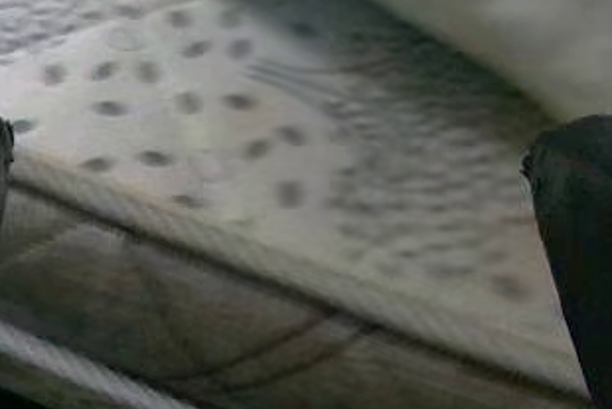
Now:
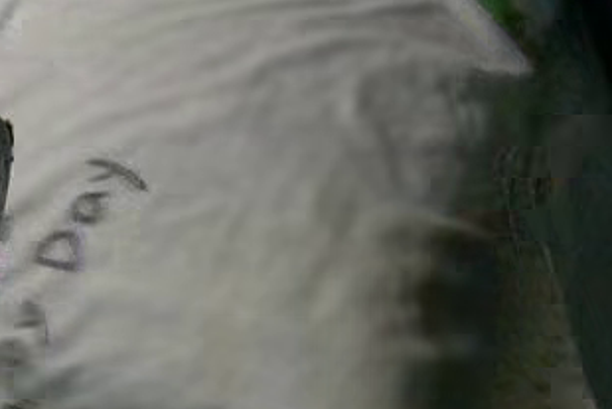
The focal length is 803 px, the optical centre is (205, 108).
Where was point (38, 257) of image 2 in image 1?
out of view
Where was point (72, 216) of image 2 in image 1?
out of view
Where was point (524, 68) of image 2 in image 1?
out of view
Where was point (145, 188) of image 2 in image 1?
out of view
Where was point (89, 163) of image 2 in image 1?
out of view
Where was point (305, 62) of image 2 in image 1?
out of view
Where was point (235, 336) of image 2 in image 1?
out of view
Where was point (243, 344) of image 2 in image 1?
out of view
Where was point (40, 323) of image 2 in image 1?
out of view
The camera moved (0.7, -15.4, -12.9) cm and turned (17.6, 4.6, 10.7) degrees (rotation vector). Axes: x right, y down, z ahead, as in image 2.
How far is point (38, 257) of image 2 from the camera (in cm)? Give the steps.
Same point in image 1: out of view, so can't triangulate
Depth ≈ 36.2 cm
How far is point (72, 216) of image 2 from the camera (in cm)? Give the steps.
Same point in image 1: out of view, so can't triangulate
Depth ≈ 36.6 cm
